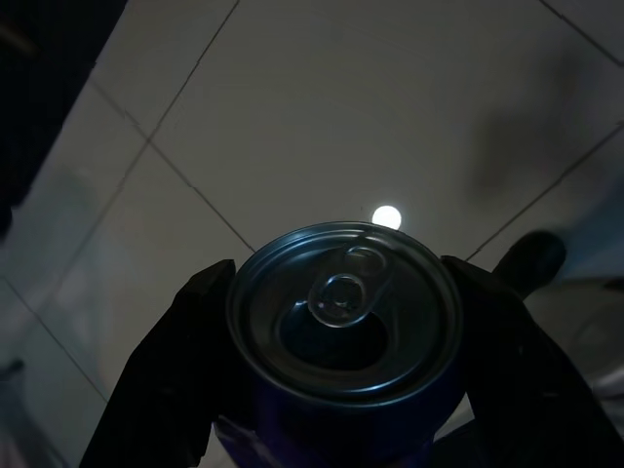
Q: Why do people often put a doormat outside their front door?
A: It lets people wipe dirt off their shoes before they come inside.
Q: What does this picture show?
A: A dim view from above of an opened drink can held between dark gripper fingers, with a pale tiled floor below.
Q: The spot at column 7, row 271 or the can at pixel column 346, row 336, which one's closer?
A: The can at pixel column 346, row 336.
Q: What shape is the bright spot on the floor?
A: It is round.
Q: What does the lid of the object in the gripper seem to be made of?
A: It seems to be made of metal.
